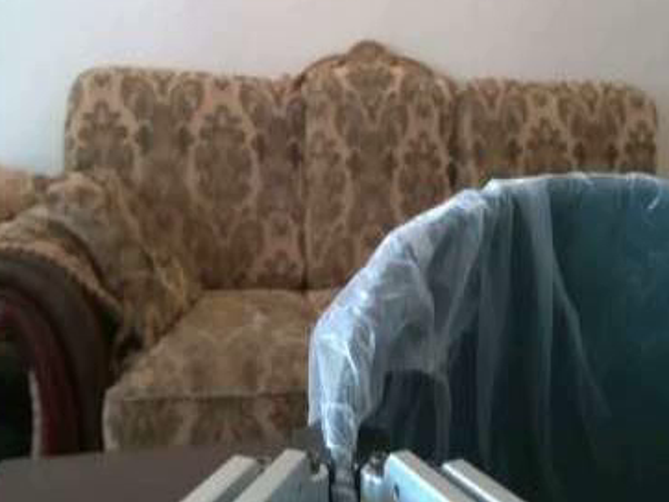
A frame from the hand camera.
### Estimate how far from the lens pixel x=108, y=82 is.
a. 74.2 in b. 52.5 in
a

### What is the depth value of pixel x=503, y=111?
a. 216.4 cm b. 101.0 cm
a

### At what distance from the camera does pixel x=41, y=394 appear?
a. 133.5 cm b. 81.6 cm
a

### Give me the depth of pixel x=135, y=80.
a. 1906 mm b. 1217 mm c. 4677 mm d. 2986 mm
a

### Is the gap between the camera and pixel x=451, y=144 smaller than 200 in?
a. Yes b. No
a

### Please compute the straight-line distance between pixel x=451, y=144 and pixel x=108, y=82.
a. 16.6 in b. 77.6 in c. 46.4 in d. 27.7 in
c

